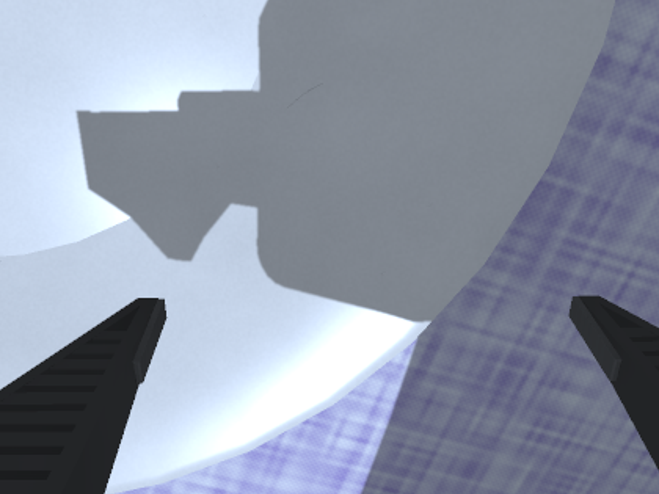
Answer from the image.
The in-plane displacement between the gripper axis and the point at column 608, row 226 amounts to 2in to the right and 0in up.
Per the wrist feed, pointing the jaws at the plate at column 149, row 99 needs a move up.
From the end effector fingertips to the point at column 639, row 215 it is 3in.
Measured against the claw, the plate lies left.
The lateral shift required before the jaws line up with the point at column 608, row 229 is 2in to the right.
